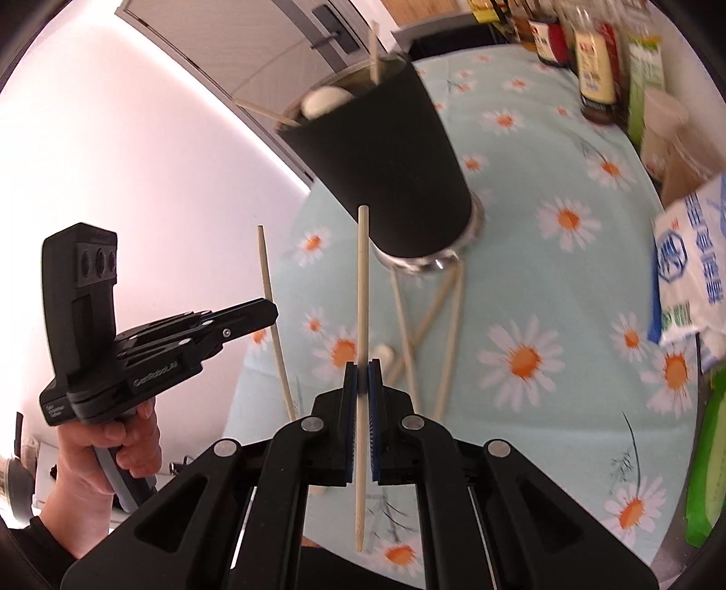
(1) please estimate depth for the pale spoon at (324, 102)
In cm, please. Digits only.
Solution: 17.4
(2) How far back is point (483, 142) relative to point (433, 204), as seen by the camera (cm)? Digits only.
Solution: 8.3
(3) How far does point (259, 211) lie from the point of view of this shot (cm)? Digits only.
Solution: 154.3
(4) When you look at this picture and think about how far things are from the camera, which would you say is nearer, point (448, 171) or point (400, 424)?
Solution: point (400, 424)
